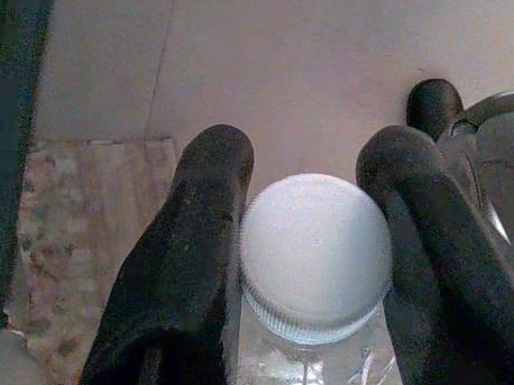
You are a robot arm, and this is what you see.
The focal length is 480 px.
**Question:** Determine whether the white cap located at 314,256 is wider than 5cm. True or false?
**Answer:** False.

**Question:** What depth does the camera see the white cap located at 314,256 at (centimetres)? Roughly is fine.
**Answer:** 8cm.

**Question:** Tell me the distance between the white cap located at 314,256 and the patterned mat located at 79,232. I need it in centimetres. Roughly is fine.
**Answer:** 69cm.

